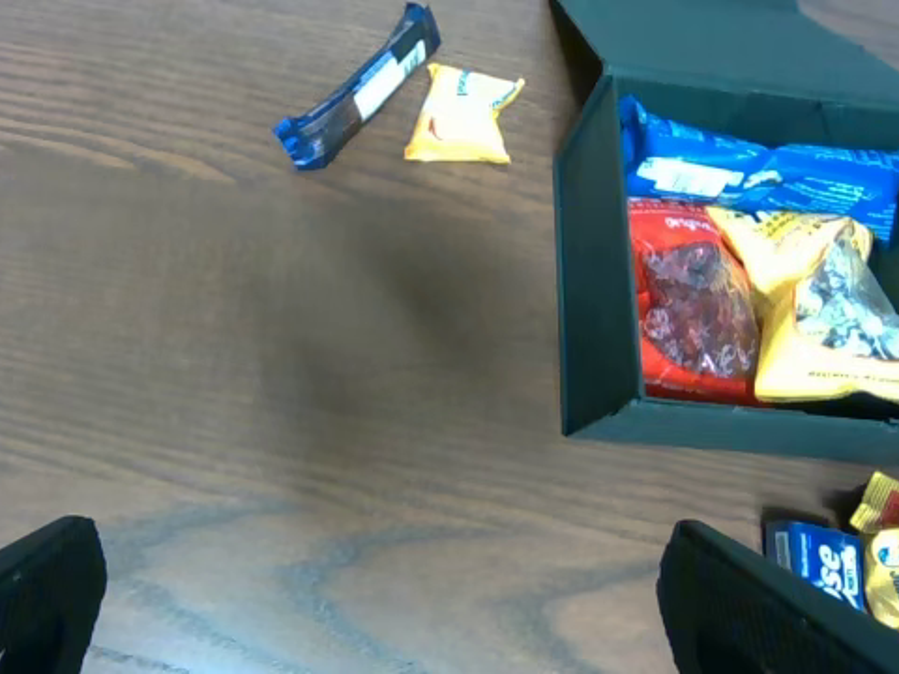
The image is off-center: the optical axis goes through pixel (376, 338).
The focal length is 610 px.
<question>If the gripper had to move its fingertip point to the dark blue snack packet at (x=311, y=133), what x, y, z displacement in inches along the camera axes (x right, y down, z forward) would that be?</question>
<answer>(-1.5, -6.0, 10.2)</answer>
